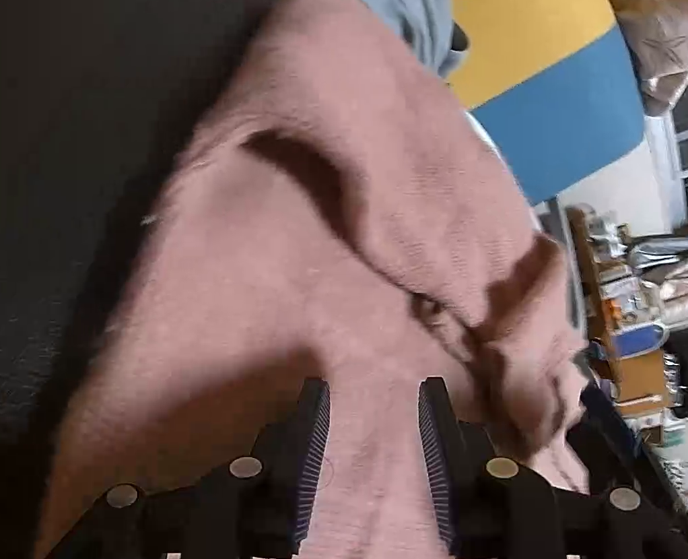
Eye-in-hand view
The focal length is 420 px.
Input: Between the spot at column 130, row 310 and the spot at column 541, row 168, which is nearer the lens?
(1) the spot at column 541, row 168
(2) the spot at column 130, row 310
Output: 2
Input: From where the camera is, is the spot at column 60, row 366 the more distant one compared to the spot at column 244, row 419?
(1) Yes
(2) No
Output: 2
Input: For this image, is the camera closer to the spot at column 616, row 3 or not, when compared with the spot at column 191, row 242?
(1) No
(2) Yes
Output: 1
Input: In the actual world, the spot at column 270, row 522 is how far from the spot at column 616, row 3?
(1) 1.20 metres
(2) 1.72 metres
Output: 1
